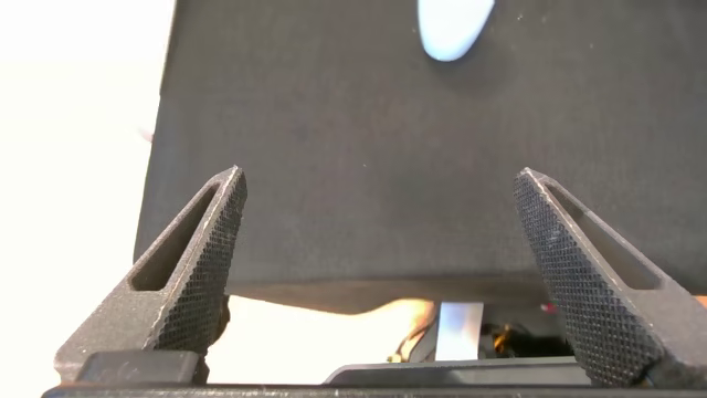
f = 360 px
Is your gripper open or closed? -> Open
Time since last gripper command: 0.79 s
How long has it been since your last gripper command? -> It has been 0.79 s since the last gripper command.
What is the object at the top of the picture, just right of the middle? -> It is a smooth, pale bluish-white object with a rounded end, only partly in view.
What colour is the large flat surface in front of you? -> The surface is dark grey.
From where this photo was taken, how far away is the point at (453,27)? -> 33.3 centimetres
